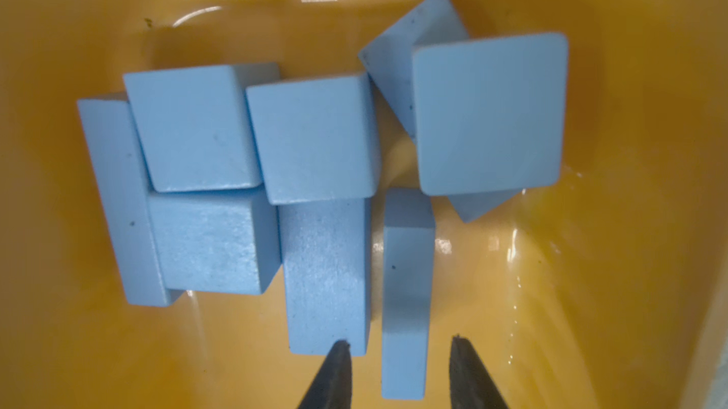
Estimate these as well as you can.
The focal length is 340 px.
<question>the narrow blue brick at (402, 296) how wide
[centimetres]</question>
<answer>About 1.5 cm</answer>
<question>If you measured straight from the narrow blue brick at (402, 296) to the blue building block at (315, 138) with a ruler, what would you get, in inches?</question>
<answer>About 2.0 in</answer>
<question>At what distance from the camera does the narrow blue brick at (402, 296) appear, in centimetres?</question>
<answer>About 10.4 cm</answer>
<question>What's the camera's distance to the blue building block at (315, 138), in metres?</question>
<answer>About 0.089 m</answer>
